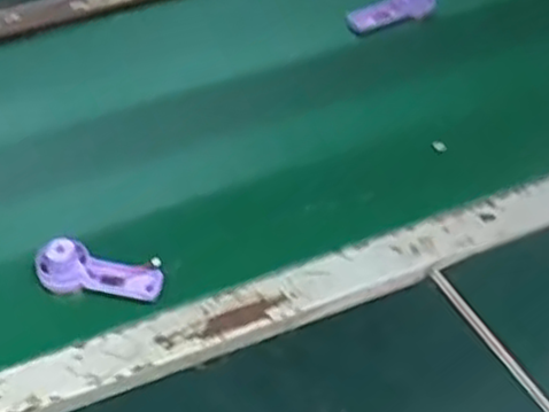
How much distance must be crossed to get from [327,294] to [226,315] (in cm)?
7.7

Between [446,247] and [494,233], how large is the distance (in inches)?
1.66

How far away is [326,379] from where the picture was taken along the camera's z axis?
0.553 meters

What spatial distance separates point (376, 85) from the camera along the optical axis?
95.2 centimetres

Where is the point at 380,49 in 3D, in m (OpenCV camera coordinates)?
(0.110, -0.162, 0.922)

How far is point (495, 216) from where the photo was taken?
2.201 ft

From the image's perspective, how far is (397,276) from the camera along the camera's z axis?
0.625 meters

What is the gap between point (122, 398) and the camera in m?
0.532

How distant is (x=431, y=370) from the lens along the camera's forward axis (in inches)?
22.12

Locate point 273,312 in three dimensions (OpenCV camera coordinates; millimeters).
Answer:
(0, 76, 590)

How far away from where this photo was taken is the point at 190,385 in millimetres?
541

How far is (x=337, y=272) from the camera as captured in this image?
62.1 cm

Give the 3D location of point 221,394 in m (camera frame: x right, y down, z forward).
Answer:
(-0.035, 0.124, 0.536)

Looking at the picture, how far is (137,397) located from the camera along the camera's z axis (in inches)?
20.95

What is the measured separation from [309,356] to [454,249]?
153 mm
